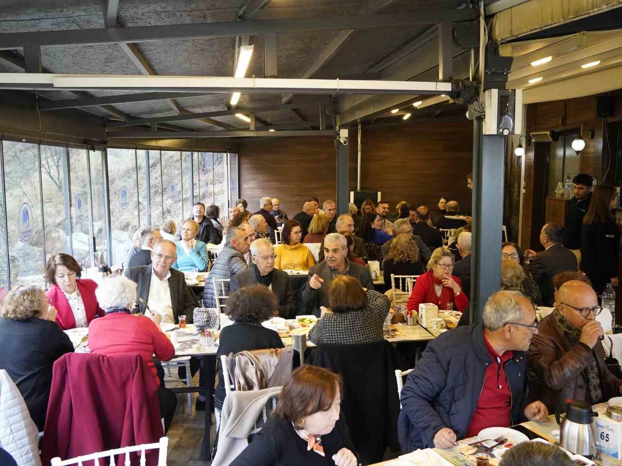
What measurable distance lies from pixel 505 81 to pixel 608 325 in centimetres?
199

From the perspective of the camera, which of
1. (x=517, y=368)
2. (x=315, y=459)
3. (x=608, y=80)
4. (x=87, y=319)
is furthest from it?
(x=608, y=80)

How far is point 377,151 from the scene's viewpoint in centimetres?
1595

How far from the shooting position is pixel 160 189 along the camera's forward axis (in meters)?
13.4

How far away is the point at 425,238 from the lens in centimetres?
872

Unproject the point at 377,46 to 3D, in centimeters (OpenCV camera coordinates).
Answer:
(73, -207, 603)

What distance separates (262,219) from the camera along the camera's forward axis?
7.66m

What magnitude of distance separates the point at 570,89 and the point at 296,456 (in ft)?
25.4

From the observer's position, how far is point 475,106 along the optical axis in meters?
4.23

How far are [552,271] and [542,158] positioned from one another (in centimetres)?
560

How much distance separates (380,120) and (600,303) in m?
9.98

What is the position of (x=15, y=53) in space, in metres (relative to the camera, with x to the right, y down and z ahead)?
(-2.76, -1.68, 5.14)

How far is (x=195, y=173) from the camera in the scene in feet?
50.6

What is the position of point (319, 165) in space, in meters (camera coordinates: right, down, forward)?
(0.26, -2.08, 16.84)

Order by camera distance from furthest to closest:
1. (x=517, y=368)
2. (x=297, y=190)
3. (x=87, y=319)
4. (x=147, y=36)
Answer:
1. (x=297, y=190)
2. (x=87, y=319)
3. (x=147, y=36)
4. (x=517, y=368)

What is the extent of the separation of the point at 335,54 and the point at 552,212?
5.40 meters

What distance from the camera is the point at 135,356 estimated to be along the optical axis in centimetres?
318

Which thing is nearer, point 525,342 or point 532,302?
point 525,342

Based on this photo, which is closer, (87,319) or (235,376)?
(235,376)

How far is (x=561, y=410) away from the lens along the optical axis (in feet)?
9.39

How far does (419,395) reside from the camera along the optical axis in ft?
9.45

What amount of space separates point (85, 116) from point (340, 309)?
23.5ft
